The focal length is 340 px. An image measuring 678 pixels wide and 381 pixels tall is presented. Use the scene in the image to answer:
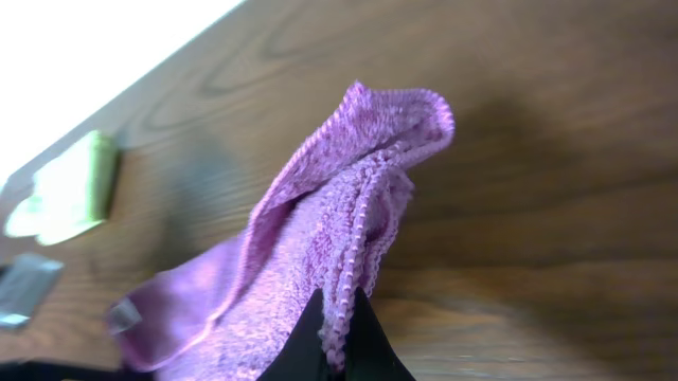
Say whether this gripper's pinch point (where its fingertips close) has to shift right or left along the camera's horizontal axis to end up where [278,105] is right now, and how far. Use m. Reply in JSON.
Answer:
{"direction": "left", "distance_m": 0.047}

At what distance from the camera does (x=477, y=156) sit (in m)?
0.171

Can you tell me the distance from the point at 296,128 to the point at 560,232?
0.180 m

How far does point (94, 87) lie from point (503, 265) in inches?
24.49

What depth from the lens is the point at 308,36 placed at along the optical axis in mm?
287

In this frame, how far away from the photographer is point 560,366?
0.127 m

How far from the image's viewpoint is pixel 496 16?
0.191 metres

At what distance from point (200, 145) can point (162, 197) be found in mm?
66

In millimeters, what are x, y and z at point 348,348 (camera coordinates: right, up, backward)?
(2, -31, -66)

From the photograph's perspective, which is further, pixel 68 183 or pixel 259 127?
pixel 68 183

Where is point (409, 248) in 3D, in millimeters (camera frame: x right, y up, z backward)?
(38, -30, -176)

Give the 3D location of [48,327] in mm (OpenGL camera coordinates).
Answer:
(-330, -159, -390)

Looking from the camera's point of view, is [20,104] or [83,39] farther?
[20,104]

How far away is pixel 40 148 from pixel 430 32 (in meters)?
0.809

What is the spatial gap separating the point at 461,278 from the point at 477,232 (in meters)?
0.023

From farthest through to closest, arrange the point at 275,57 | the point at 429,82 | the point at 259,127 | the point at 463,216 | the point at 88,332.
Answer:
the point at 88,332 > the point at 275,57 > the point at 259,127 > the point at 429,82 > the point at 463,216

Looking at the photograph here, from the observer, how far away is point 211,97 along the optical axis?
0.348m

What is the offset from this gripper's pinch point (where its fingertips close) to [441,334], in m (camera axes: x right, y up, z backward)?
(0.048, -0.031, -0.059)

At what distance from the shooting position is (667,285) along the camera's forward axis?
118mm

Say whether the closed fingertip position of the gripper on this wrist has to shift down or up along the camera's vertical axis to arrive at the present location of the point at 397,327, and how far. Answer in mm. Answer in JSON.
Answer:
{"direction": "down", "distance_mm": 32}

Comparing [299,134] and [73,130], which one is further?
[73,130]

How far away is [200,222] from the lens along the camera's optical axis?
0.287m

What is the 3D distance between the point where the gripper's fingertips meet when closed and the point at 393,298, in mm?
85

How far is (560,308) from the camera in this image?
0.435 ft

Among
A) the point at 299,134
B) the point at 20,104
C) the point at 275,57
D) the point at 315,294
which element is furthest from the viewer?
the point at 20,104

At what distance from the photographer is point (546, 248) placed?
0.142 meters

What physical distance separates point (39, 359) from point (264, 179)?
35.2 cm
